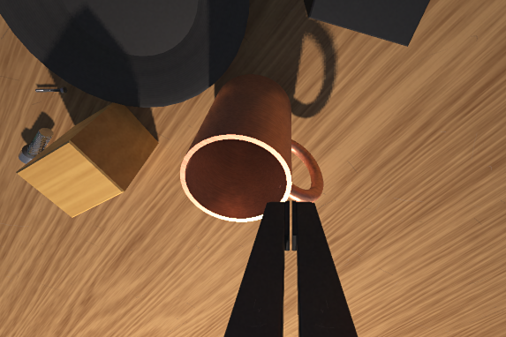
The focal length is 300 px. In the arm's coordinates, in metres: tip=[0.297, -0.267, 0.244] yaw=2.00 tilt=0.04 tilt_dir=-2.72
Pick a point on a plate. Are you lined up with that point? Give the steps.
Plate: pixel (127, 2)
Where the gripper would land: (290, 73)
Gap right in the image ~ -0.123 m
Gap up in the image ~ 0.060 m
Image right, in the arm's axes = (cos(yaw), sin(yaw)) = (cos(2.00), sin(2.00)) = (-0.416, 0.909)
Image up, in the arm's axes = (-sin(yaw), cos(yaw)) = (-0.909, -0.416)
Move = gap right * image right + gap up * image up = -0.123 * (-0.416, 0.909) + 0.060 * (-0.909, -0.416) = (-0.003, -0.137) m
New position = tip + move = (0.297, -0.267) + (-0.003, -0.137) = (0.294, -0.404) m
Distance to move = sqrt((-0.003)**2 + (-0.137)**2) = 0.137 m
Lined up (within 0.02 m)? 0.137 >= 0.02, so no
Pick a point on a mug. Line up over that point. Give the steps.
Mug: pixel (243, 165)
Where the gripper would land: (290, 73)
Gap right in the image ~ -0.040 m
Gap up in the image ~ -0.066 m
Image right, in the arm's axes = (cos(yaw), sin(yaw)) = (cos(2.00), sin(2.00)) = (-0.416, 0.909)
Image up, in the arm's axes = (-sin(yaw), cos(yaw)) = (-0.909, -0.416)
Move = gap right * image right + gap up * image up = -0.040 * (-0.416, 0.909) + (-0.066) * (-0.909, -0.416) = (0.077, -0.009) m
New position = tip + move = (0.297, -0.267) + (0.077, -0.009) = (0.374, -0.276) m
Distance to move = sqrt(0.077**2 + (-0.009)**2) = 0.078 m
Lined up already (within 0.02 m)? 0.078 >= 0.02, so no
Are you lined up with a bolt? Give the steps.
Bolt: pixel (61, 90)
Where the gripper would land: (290, 73)
Gap right in the image ~ -0.202 m
Gap up in the image ~ -0.011 m
Image right, in the arm's axes = (cos(yaw), sin(yaw)) = (cos(2.00), sin(2.00)) = (-0.416, 0.909)
Image up, in the arm's axes = (-sin(yaw), cos(yaw)) = (-0.909, -0.416)
Move = gap right * image right + gap up * image up = -0.202 * (-0.416, 0.909) + (-0.011) * (-0.909, -0.416) = (0.094, -0.179) m
New position = tip + move = (0.297, -0.267) + (0.094, -0.179) = (0.391, -0.446) m
Distance to move = sqrt(0.094**2 + (-0.179)**2) = 0.202 m
Lined up (within 0.02 m)? 0.202 >= 0.02, so no
